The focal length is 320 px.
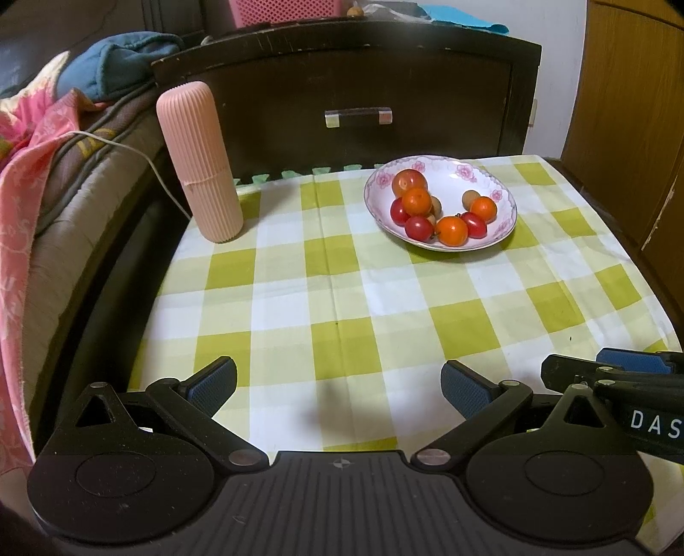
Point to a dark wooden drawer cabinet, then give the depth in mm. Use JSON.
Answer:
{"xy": [355, 90], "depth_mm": 366}

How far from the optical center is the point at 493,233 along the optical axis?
0.327 m

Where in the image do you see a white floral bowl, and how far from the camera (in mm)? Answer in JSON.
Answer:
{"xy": [447, 187], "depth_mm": 393}

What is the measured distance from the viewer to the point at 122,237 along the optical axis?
1.012ft

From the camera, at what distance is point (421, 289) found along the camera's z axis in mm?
308

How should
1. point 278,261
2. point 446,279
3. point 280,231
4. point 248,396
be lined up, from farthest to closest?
1. point 280,231
2. point 278,261
3. point 446,279
4. point 248,396

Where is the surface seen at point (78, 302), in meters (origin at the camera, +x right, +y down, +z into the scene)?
(-0.246, 0.012, 0.225)

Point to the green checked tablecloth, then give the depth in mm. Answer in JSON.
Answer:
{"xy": [342, 300], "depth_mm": 306}

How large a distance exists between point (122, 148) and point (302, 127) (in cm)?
24.4

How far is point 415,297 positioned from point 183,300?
241mm

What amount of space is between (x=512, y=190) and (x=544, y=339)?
9.35 inches

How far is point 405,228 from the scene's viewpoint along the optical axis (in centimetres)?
32.0

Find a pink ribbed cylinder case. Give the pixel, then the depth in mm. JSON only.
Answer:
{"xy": [199, 163], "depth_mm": 277}

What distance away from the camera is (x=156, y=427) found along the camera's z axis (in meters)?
0.078

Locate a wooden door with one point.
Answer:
(629, 86)

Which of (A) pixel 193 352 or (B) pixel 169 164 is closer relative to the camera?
(A) pixel 193 352

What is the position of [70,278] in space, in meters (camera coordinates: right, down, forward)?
(-0.246, -0.010, 0.213)

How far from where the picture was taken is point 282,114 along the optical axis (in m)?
0.386

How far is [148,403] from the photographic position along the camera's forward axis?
78 mm

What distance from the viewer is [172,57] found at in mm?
294

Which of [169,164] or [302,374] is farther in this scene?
[169,164]

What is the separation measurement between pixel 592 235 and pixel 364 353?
35.0 cm
